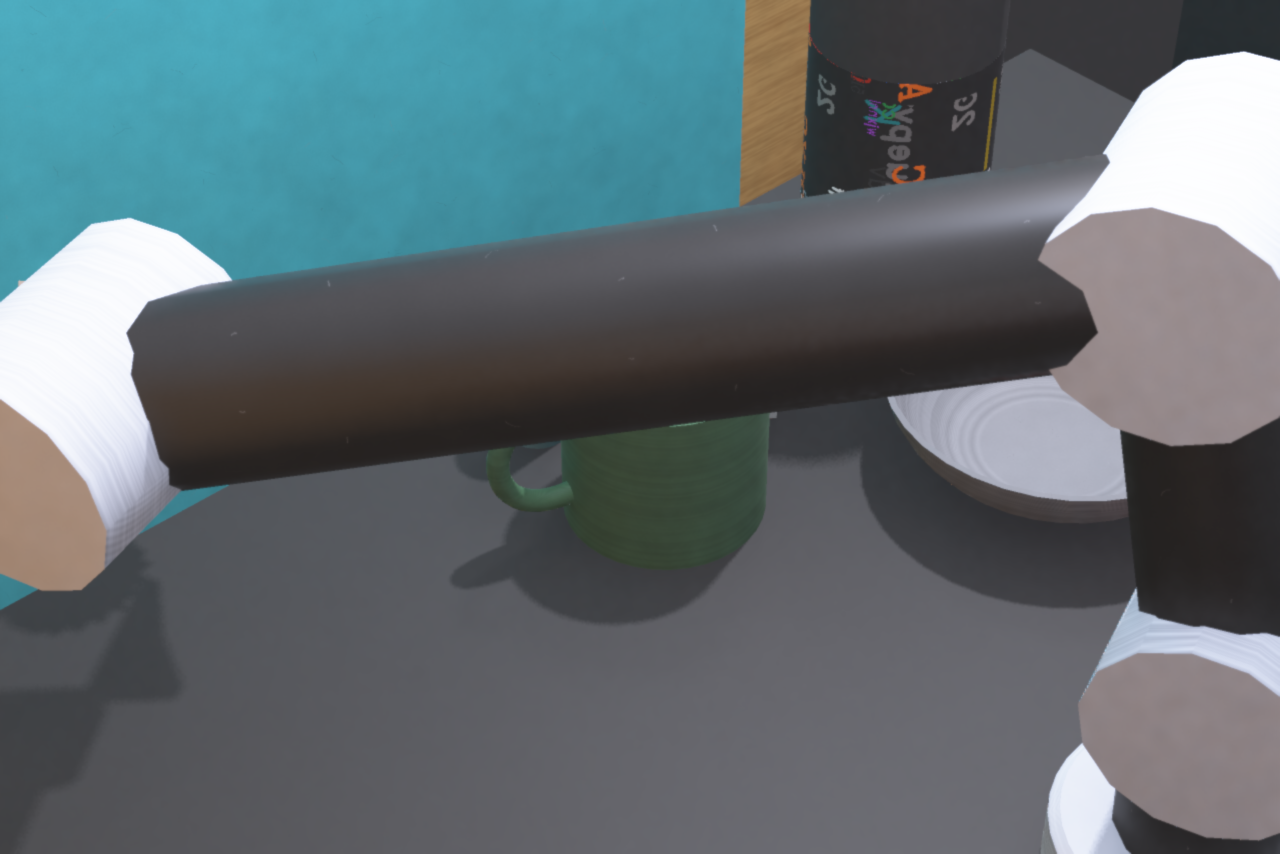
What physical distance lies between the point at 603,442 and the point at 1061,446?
0.226 m

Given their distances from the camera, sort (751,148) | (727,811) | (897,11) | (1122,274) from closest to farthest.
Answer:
(1122,274) → (727,811) → (897,11) → (751,148)

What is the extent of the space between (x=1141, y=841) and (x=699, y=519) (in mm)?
244

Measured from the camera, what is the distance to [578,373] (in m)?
0.705

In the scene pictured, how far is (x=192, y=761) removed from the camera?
3.046 ft

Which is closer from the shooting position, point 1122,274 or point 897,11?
point 1122,274

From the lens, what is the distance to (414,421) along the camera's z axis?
0.716 m

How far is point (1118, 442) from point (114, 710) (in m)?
0.460

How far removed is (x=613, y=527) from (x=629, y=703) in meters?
0.086

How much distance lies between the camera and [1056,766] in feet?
3.034

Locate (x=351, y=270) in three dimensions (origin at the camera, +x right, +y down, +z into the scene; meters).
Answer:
(-0.090, -0.049, 0.729)

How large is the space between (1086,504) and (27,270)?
1.894ft

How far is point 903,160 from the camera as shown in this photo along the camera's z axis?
40.94 inches

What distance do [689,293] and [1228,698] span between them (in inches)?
8.80

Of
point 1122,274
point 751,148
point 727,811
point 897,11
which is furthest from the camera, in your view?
point 751,148

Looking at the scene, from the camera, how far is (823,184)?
107.1cm

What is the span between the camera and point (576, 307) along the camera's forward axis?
27.64 inches

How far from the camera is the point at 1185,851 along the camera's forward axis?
2.711 ft

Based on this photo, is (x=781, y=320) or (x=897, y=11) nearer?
(x=781, y=320)

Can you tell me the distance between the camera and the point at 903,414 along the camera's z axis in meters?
1.041

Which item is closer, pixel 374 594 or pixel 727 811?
pixel 727 811

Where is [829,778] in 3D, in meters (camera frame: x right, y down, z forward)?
(0.075, 0.139, 0.921)

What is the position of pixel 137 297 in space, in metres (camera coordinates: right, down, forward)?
(-0.158, -0.041, 0.735)
